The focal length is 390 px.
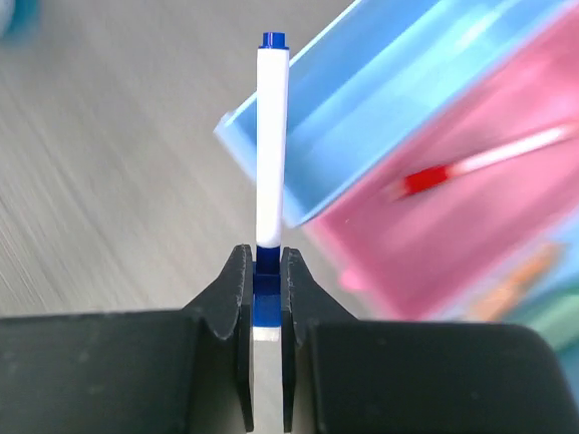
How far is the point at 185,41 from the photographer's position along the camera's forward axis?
1.016 ft

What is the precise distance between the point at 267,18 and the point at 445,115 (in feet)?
0.524

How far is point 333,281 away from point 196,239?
0.110 metres

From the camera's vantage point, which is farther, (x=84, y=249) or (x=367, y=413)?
(x=84, y=249)

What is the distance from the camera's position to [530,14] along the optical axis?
0.661ft

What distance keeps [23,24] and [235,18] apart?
21.1cm

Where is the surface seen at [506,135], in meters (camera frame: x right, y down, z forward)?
(0.136, -0.051, 0.247)

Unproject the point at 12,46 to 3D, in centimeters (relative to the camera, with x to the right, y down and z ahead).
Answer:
(-26.0, -16.0, 35.5)

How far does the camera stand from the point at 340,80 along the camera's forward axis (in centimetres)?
26.7

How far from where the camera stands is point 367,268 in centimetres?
26.8

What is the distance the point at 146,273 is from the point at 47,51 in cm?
22.4

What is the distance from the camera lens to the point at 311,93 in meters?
0.255

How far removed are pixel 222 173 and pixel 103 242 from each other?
12.0 centimetres

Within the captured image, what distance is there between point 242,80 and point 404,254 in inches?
6.86

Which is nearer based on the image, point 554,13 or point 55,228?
point 554,13

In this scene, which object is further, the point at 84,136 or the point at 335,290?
the point at 84,136

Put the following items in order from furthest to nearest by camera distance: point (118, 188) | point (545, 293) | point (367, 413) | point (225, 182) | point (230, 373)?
1. point (118, 188)
2. point (225, 182)
3. point (545, 293)
4. point (230, 373)
5. point (367, 413)

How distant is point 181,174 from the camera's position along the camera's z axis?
1.010 ft

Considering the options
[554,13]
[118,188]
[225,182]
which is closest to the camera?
[554,13]

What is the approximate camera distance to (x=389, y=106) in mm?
267

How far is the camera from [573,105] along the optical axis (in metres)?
0.234

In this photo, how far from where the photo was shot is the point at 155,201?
313 millimetres

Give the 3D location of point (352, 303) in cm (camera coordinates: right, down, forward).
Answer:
(4.3, 5.9, 27.3)
